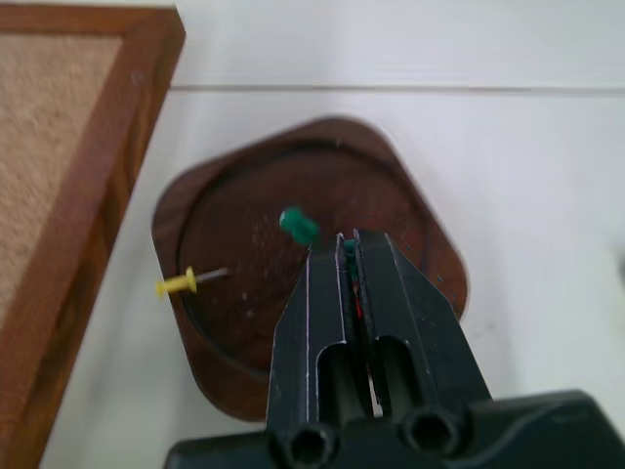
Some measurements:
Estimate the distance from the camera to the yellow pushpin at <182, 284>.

approximately 122 mm

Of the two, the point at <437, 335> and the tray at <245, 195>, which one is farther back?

the tray at <245, 195>

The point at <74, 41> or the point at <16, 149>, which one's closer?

the point at <16, 149>

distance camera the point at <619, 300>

approximately 129 mm

